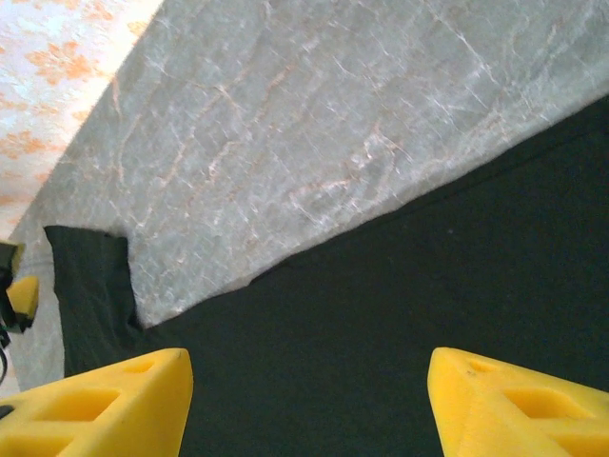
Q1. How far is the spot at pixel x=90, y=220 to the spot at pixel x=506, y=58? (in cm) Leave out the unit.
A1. 43.7

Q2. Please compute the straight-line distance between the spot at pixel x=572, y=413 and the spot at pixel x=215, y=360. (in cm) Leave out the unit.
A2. 30.4

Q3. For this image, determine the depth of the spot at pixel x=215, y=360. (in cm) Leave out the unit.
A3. 32.6

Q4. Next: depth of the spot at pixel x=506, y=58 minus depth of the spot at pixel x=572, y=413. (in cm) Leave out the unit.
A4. 11.4

